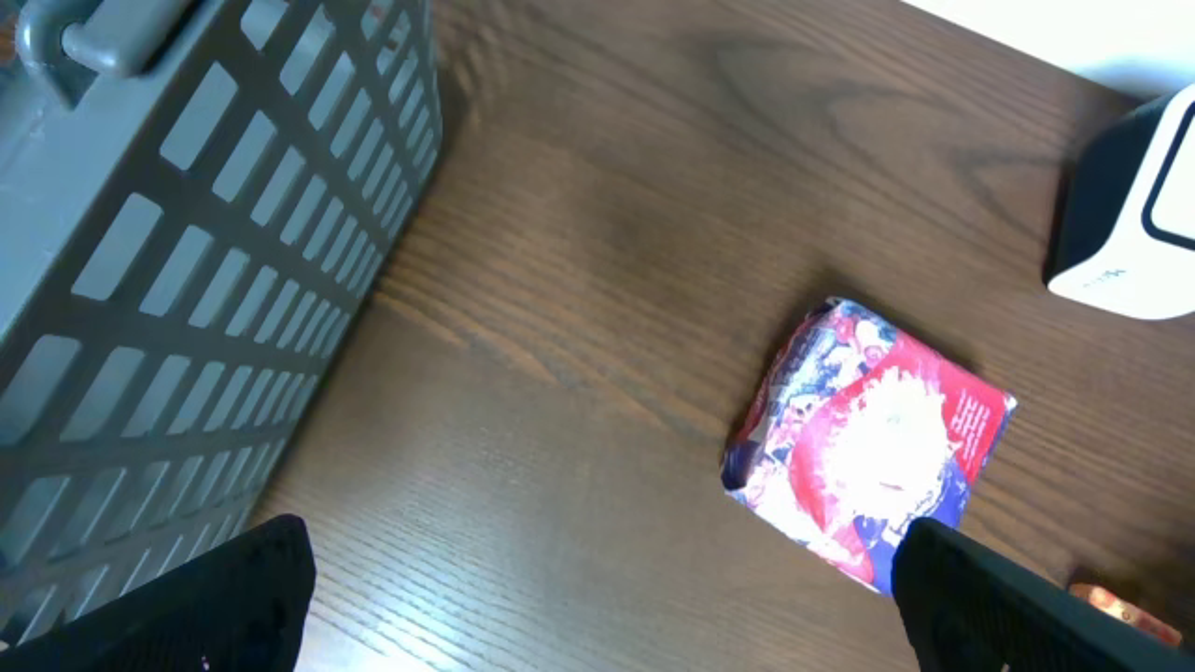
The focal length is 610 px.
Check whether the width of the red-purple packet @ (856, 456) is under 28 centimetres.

yes

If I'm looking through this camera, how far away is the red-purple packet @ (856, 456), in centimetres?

32.1

